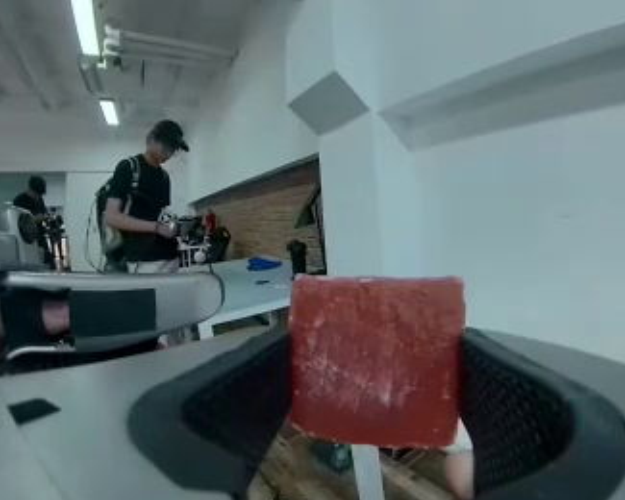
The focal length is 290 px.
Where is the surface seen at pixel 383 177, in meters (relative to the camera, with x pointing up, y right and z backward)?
(0.271, 0.266, -1.055)

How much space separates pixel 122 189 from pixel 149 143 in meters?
0.33

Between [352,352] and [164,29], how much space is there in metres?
3.77

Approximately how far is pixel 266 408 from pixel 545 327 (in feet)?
3.25

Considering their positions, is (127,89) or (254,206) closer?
(254,206)

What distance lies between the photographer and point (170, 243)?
174.4cm

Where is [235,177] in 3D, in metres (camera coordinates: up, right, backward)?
(0.687, -0.776, -2.851)

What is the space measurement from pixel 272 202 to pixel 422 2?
196.0 cm

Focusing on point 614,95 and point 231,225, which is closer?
point 614,95

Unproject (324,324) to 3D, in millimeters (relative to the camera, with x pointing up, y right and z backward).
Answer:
(-28, 4, -111)

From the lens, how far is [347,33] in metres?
0.93

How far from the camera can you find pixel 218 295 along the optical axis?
161 millimetres

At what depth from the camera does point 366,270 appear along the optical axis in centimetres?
117.9

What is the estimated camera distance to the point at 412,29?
0.79m

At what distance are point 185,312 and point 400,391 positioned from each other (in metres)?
0.11

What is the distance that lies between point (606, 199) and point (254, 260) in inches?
75.68

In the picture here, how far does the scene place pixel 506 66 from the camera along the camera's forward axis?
1.921 feet

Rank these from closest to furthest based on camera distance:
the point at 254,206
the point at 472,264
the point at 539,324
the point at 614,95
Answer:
the point at 614,95
the point at 539,324
the point at 472,264
the point at 254,206

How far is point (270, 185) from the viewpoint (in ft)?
8.17

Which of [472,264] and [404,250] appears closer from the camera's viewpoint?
[472,264]

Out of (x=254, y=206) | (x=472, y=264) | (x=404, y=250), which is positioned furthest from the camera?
(x=254, y=206)

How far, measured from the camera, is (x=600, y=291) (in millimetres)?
578

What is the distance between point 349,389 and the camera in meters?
0.11
